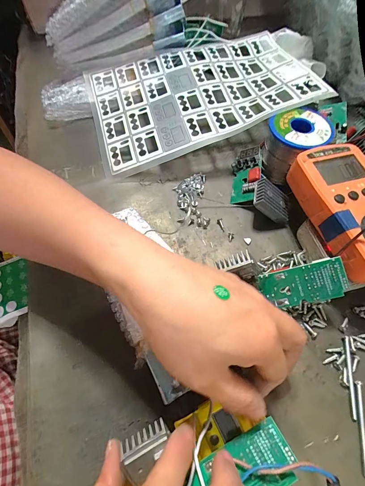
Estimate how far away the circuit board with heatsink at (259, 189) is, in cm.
29.6
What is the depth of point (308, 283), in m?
0.224
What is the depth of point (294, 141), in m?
0.270
